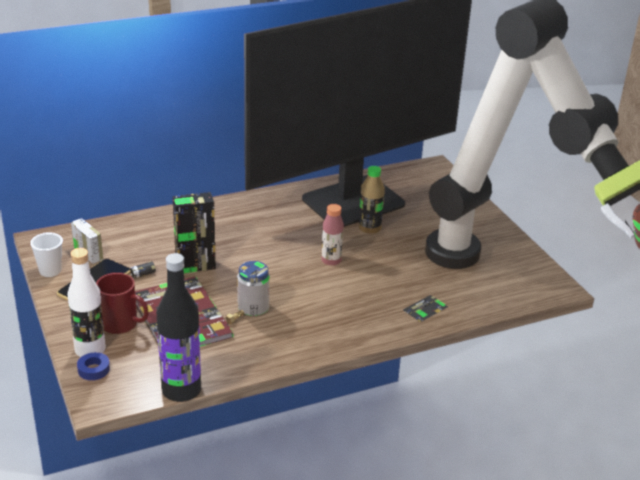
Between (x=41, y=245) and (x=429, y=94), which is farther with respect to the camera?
(x=429, y=94)

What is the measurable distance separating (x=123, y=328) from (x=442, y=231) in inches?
29.15

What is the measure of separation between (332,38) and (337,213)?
0.384 m

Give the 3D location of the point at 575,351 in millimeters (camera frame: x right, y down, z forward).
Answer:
(885, 386, 3519)

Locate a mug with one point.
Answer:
(120, 303)

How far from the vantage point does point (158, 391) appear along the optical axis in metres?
1.926

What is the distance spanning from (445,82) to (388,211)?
0.345 metres

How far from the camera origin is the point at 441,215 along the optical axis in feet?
7.384

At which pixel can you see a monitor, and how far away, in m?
(351, 94), 2.339 m

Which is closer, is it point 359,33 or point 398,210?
point 359,33

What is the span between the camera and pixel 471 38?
508.7 cm

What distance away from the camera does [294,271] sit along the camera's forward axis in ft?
7.440

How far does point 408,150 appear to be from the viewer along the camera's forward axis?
2.855 meters

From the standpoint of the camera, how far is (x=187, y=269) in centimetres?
224.2

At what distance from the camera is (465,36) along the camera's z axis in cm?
244.7

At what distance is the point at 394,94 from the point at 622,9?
3150 millimetres

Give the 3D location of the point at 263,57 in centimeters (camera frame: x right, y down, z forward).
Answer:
(-12.0, -38.7, 215.4)

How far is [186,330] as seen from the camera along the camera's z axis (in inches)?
71.50

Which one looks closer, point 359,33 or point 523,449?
point 359,33
